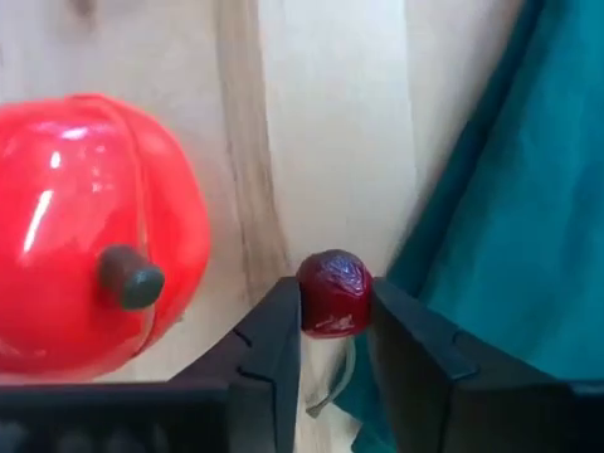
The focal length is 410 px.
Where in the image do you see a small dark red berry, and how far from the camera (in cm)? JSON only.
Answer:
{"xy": [335, 288], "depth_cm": 10.0}

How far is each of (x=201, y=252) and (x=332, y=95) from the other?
6.1cm

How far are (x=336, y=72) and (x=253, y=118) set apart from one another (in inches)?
1.11

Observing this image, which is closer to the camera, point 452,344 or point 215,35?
point 452,344

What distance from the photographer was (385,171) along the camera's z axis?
0.124 meters

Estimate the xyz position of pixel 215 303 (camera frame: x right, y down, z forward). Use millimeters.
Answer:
(-25, 22, 120)

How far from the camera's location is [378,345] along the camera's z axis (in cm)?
9.3

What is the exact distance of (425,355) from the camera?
0.068 m

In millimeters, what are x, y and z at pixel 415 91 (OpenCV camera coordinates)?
(34, -41, 124)

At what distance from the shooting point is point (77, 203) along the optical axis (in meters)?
0.068

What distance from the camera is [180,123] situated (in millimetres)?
116

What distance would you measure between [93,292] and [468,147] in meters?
0.105

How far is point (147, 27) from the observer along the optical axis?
0.373 ft

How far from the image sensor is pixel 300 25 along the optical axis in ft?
0.390

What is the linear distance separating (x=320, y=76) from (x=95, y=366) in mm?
94

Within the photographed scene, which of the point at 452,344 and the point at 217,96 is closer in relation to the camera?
the point at 452,344

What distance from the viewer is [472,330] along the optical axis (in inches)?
4.60
